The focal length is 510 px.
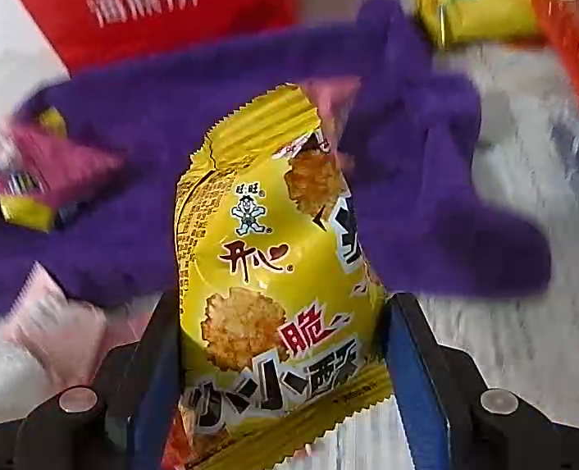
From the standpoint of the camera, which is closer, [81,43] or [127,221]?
[127,221]

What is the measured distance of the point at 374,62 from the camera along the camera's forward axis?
359 millimetres

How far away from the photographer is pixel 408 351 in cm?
10.1

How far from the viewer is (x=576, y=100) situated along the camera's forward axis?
310 mm

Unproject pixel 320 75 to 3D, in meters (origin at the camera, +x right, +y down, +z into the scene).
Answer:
(0.024, -0.121, 0.371)

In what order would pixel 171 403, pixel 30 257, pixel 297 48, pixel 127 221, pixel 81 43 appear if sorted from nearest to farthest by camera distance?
pixel 171 403 < pixel 30 257 < pixel 127 221 < pixel 297 48 < pixel 81 43

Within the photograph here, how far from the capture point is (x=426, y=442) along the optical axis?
0.085 m

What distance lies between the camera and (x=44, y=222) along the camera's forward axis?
323 millimetres

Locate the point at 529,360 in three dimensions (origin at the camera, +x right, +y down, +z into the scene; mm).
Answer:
(116, 64, 221)

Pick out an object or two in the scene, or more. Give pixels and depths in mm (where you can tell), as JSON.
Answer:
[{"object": "purple towel", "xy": [196, 126]}, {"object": "yellow rice-cracker snack packet", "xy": [270, 298], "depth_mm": 104}, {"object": "pink-and-yellow packet", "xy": [41, 175], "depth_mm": 314}]

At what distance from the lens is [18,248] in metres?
0.314

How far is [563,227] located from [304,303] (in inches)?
8.55

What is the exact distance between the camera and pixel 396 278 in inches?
9.82

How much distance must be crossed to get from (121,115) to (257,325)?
0.342 meters

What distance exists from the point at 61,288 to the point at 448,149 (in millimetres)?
233

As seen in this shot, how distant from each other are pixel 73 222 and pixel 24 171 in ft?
0.171

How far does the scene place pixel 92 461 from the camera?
0.071m

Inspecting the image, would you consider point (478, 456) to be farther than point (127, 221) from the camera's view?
No
